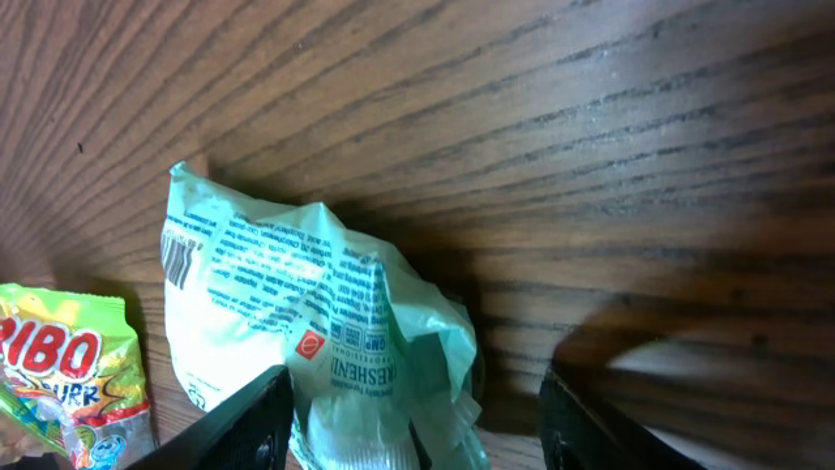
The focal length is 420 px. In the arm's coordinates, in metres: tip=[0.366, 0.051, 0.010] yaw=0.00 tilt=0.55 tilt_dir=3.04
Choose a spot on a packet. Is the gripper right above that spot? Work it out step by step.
Packet: pixel (300, 294)
Where the gripper would land: (412, 388)
Gap right in the picture ≈ -0.025 m
Gap up in the picture ≈ 0.020 m
Picture right, in the arm's axes = (cos(yaw), sin(yaw)) = (cos(0.00), sin(0.00)) = (1.000, 0.000)
Picture up, in the arm's axes = (-sin(yaw), cos(yaw)) = (0.000, 1.000)
Move = gap right × picture right + gap up × picture up = -0.025 × (1.000, 0.000) + 0.020 × (0.000, 1.000) = (-0.025, 0.020) m
New position = tip + move = (0.366, 0.051) + (-0.025, 0.020) = (0.341, 0.071) m
Distance to move = √((-0.025)² + 0.020²) = 0.032 m
Lined up (within 0.02 m)? 0.032 ≥ 0.02, so no
